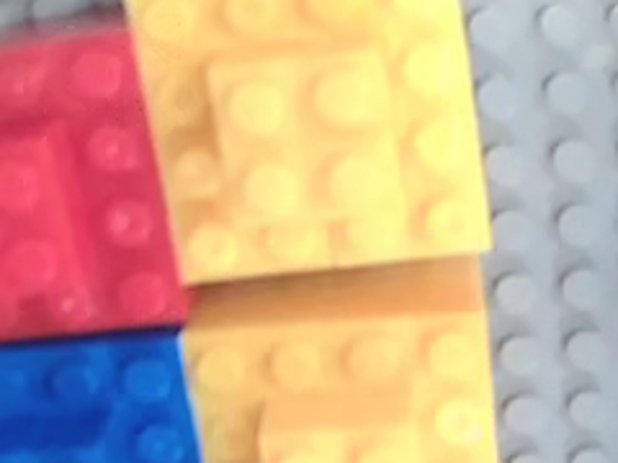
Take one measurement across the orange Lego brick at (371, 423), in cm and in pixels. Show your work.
Physical size ≈ 3.1 cm
Endpoints: (203, 436), (493, 415)
Apparent size = √((493 − 203)² + (436 − 415)²) = 291 px
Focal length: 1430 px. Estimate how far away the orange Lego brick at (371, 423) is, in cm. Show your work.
Distance = focal length × physical size ÷ apparent size = 1430 × 3.1 ÷ 291 = 15.2 cm
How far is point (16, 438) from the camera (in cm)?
14.6
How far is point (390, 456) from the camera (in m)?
0.140
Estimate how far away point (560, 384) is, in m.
0.170
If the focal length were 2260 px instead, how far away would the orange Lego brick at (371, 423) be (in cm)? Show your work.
Distance = focal length × physical size ÷ apparent size = 2260 × 3.1 ÷ 291 = 24.1 cm
